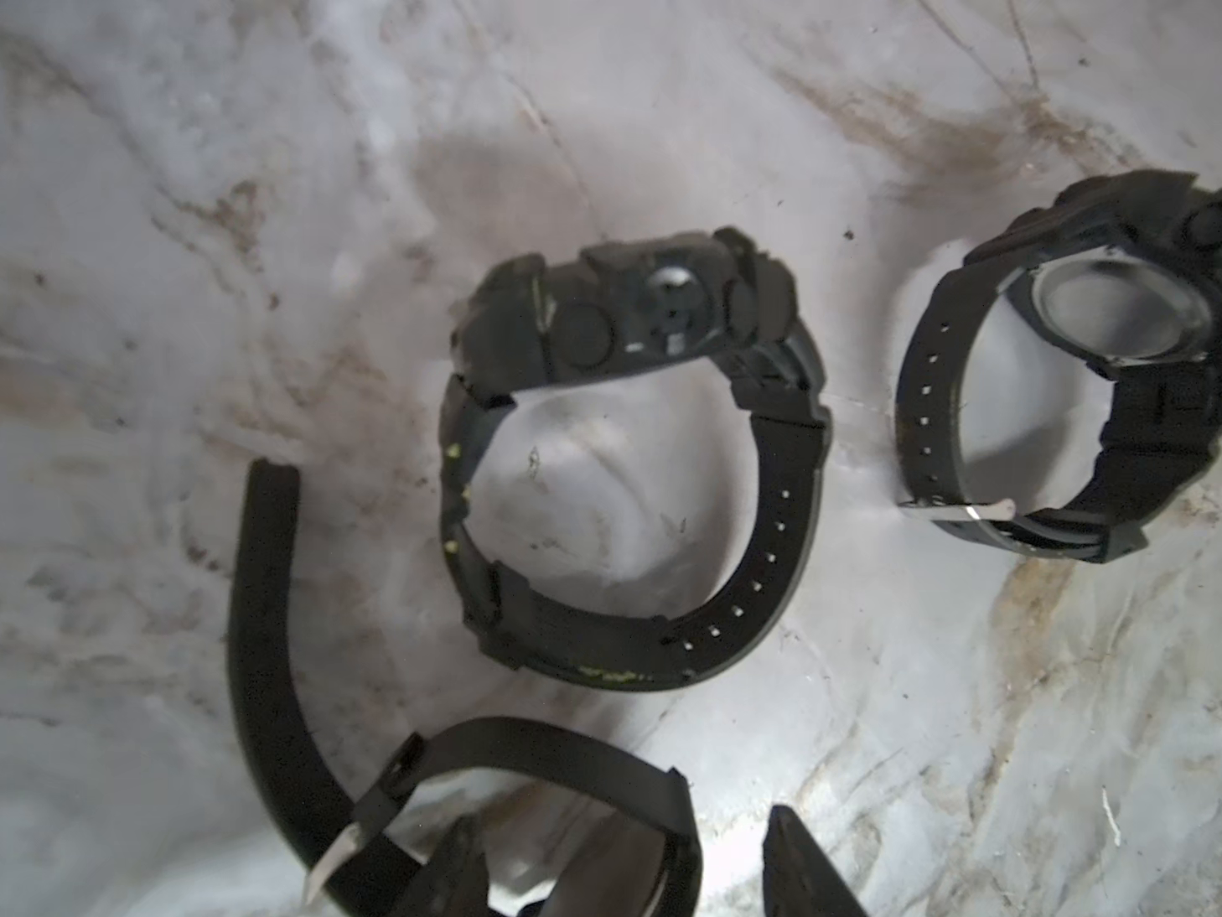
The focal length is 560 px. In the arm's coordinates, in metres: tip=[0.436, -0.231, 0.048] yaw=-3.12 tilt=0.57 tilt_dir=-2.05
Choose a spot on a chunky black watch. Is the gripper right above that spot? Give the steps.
Chunky black watch: at (1140, 235)
Spot straight below the gripper: (572, 769)
Error right in the image ≈ 0.112 m
Error up in the image ≈ 0.107 m
Image right, in the arm's axes = (cos(yaw), sin(yaw)) = (cos(-3.12), sin(-3.12)) = (-1.000, -0.022)
Image up, in the arm's axes = (-sin(yaw), cos(yaw)) = (0.022, -1.000)
Move = error right * image right + error up * image up = 0.112 * (-1.000, -0.022) + 0.107 * (0.022, -1.000) = (-0.110, -0.109) m
Goal = tip + move = (0.436, -0.231) + (-0.110, -0.109) = (0.326, -0.340) m
Distance to move = sqrt((-0.110)^2 + (-0.109)^2) = 0.155 m
Lined up (within 0.02 m)? 0.155 >= 0.02, so no
